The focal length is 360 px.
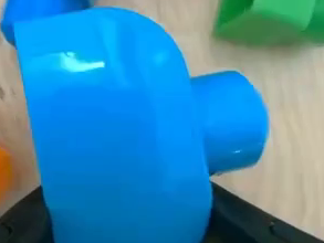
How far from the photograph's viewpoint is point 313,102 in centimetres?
16.0

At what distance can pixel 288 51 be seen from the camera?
159mm

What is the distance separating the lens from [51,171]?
0.240 ft

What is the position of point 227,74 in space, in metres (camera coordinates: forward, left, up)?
(0.098, -0.016, 0.012)

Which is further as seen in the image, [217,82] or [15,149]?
[15,149]

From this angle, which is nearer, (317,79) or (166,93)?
(166,93)

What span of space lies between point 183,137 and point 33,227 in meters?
0.04

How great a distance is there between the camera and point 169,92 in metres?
0.08

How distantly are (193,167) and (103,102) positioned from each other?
0.03 meters

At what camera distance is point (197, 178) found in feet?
0.27

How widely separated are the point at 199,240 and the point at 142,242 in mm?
15

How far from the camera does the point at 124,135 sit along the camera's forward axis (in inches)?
3.02

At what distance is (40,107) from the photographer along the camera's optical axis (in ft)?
0.24

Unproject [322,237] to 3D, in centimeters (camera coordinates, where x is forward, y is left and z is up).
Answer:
(15.9, -6.3, -4.7)

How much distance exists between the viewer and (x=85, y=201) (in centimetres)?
7.5

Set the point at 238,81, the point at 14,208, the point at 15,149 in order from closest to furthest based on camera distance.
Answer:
the point at 14,208 < the point at 238,81 < the point at 15,149

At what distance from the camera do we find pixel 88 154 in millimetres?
75

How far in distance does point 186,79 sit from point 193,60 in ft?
0.24

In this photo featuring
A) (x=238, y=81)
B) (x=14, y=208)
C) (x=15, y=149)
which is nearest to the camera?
(x=14, y=208)

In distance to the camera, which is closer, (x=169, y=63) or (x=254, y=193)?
(x=169, y=63)

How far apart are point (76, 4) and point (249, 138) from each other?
75 mm

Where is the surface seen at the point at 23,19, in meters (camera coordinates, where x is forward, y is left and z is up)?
(0.114, 0.046, 0.035)
